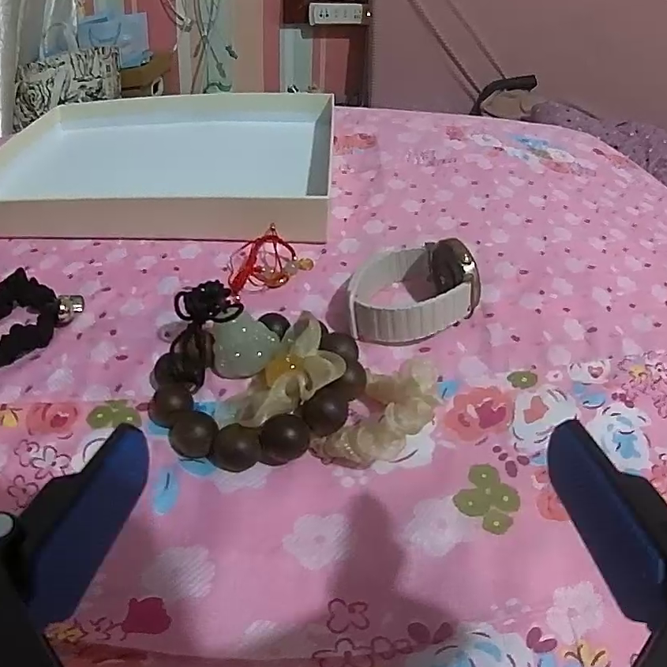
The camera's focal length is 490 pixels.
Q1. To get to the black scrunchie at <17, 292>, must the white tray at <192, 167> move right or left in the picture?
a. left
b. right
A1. a

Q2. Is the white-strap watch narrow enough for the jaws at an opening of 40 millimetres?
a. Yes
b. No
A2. b

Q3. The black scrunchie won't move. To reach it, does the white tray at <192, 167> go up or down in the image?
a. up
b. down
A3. b

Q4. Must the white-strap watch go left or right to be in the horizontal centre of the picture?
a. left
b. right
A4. a

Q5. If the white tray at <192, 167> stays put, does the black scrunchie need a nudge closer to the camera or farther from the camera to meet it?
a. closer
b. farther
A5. b

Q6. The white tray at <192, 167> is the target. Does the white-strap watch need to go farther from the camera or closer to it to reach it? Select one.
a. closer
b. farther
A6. b

